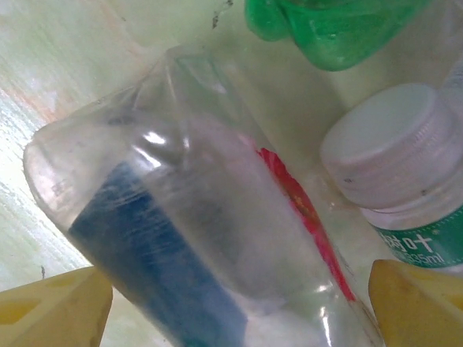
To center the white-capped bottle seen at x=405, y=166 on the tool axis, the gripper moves 45 mm to the right and 36 mm up.
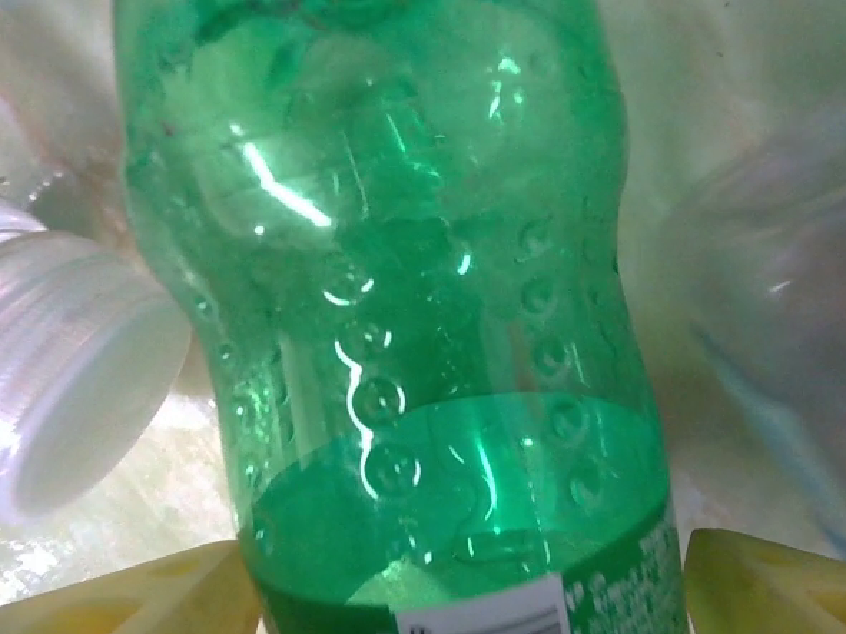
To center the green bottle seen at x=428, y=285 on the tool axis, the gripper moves 6 mm to the left and 47 mm up.
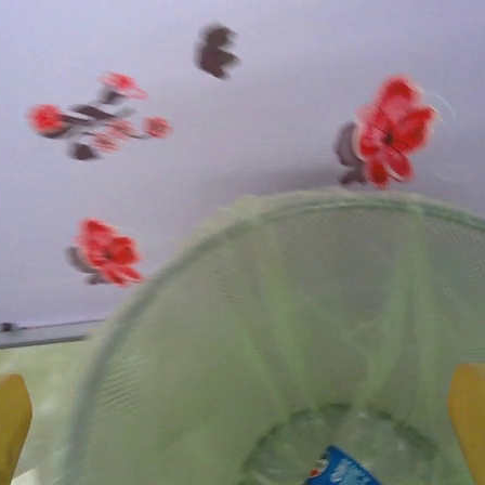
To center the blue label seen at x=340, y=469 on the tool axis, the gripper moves 91 mm to the right and 258 mm down.
